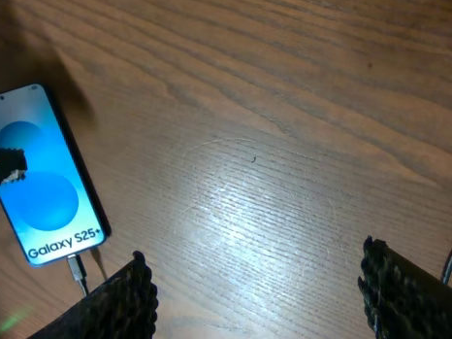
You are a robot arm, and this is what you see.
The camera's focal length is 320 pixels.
| sideways move to the phone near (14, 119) (millimetres; positive means left) | 206 |
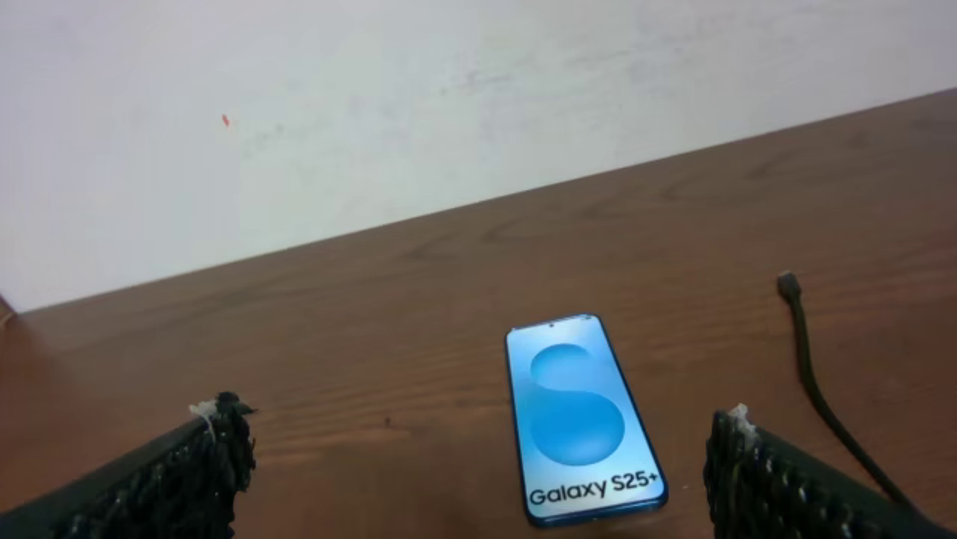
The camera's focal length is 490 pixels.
| sideways move to the phone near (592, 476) (millimetres; count left as positive) | -60 |
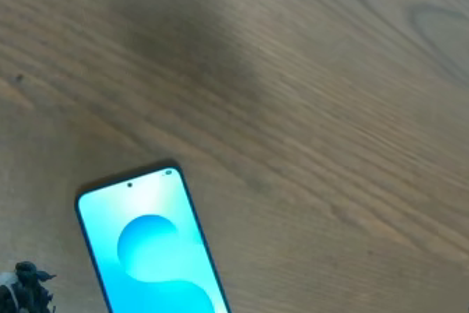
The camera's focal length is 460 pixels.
| sideways move to the phone (millimetres; positive means left) | 74 |
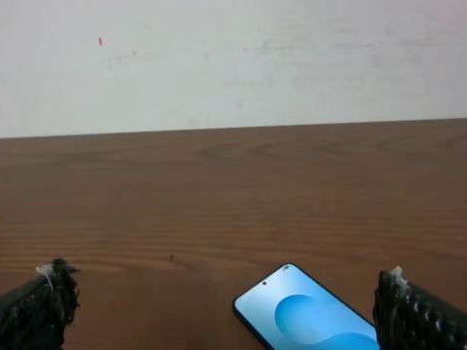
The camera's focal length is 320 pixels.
| sideways move to the phone (millimetres; count left as positive) | -59 |
